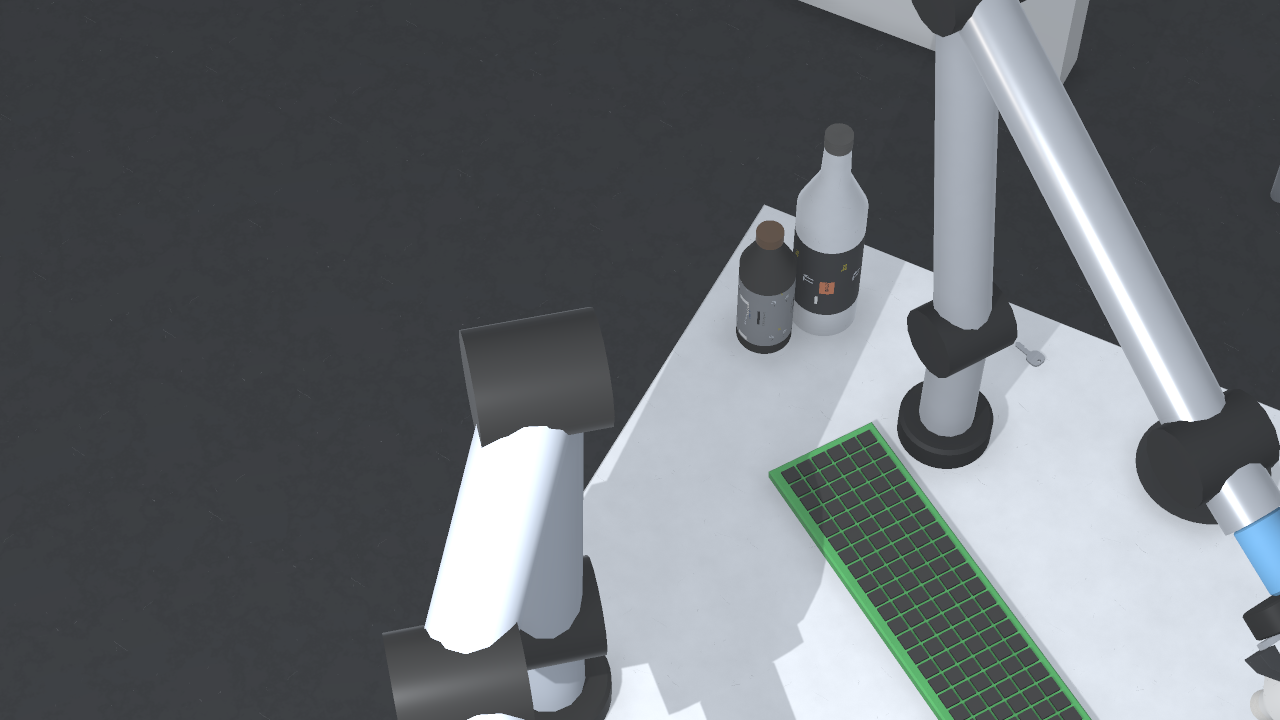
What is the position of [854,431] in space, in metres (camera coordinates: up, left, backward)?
(-0.077, -0.231, -2.655)

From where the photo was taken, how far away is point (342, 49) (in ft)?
13.194

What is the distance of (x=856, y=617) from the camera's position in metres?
2.540

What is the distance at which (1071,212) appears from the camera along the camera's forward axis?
2.139 meters

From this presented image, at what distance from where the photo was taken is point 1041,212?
382.2 cm

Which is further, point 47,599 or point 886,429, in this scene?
point 47,599

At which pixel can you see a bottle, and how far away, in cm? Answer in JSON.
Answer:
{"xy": [830, 240], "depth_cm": 260.4}

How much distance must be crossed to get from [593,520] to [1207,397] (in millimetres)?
742

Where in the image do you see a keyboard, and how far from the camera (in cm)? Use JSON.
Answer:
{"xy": [920, 585], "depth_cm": 254.5}

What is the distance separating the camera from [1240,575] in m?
2.567

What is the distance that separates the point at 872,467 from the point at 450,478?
41.65 inches

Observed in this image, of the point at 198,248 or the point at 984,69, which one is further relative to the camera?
the point at 198,248

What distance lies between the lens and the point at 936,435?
2627 millimetres

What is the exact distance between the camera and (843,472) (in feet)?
8.600

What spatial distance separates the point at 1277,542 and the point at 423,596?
1.586m

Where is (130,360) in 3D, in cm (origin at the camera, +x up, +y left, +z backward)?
(-0.1, 75.8, -366.5)

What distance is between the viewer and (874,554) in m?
2.563

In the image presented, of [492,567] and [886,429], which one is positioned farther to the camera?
[886,429]

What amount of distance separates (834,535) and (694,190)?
1352 millimetres
